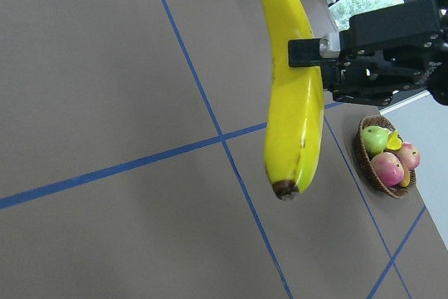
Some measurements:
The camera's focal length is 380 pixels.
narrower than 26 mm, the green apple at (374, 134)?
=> no
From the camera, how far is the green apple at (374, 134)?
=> 990 mm
